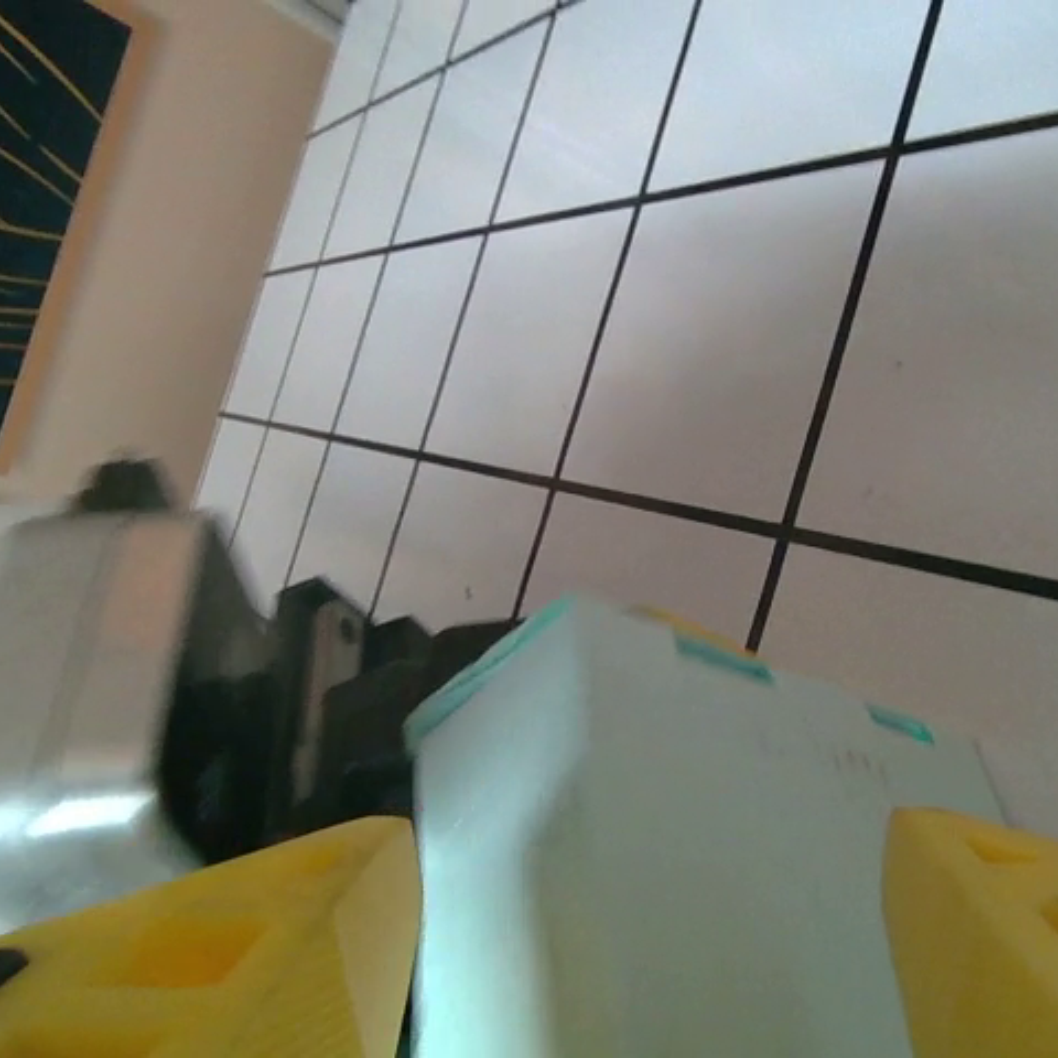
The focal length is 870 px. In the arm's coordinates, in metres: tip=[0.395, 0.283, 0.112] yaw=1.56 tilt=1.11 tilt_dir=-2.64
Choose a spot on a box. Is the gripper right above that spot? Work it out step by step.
Box: at (675, 838)
Where the gripper would land: (710, 863)
Gap right in the picture ≈ -0.005 m
Gap up in the picture ≈ 0.003 m
Picture right, in the arm's axes = (cos(yaw), sin(yaw)) = (cos(1.56), sin(1.56)) = (0.011, 1.000)
Picture up, in the arm's axes = (-sin(yaw), cos(yaw)) = (-1.000, 0.011)
Move = gap right * picture right + gap up * picture up = -0.005 * (0.011, 1.000) + 0.003 * (-1.000, 0.011) = (-0.003, -0.005) m
New position = tip + move = (0.395, 0.283) + (-0.003, -0.005) = (0.392, 0.278) m
Distance to move = sqrt((-0.003)^2 + (-0.005)^2) = 0.006 m
Lined up (within 0.02 m)? 0.006 < 0.02, so yes
